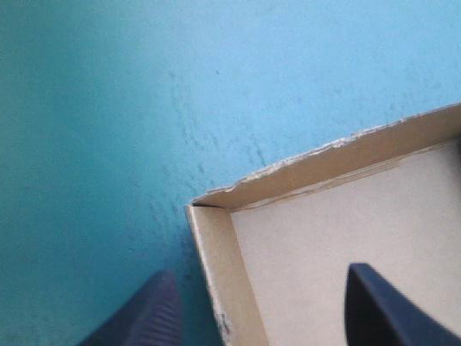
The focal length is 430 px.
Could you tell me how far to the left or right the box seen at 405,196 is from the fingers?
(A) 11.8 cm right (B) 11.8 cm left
(A) 11.8 cm right
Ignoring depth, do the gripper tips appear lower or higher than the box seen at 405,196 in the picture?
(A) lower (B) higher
(A) lower
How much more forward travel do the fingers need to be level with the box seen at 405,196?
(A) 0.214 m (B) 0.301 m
(A) 0.214 m
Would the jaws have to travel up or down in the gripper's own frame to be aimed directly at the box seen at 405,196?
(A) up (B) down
(B) down
